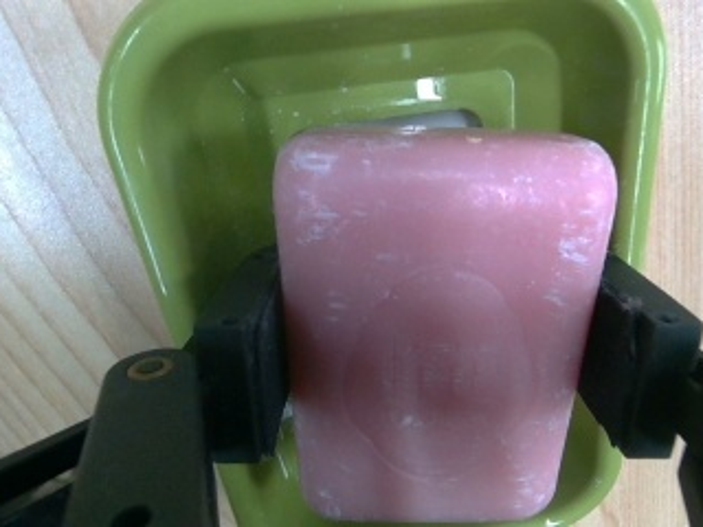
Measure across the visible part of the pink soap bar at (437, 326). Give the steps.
Physical span ≈ 5.0 cm
Edge pixels: (286, 326), (587, 326)
Span in pixels = 587 − 286 = 301 px
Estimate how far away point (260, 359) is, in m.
0.071
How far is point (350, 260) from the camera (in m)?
0.072
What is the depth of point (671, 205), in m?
0.129
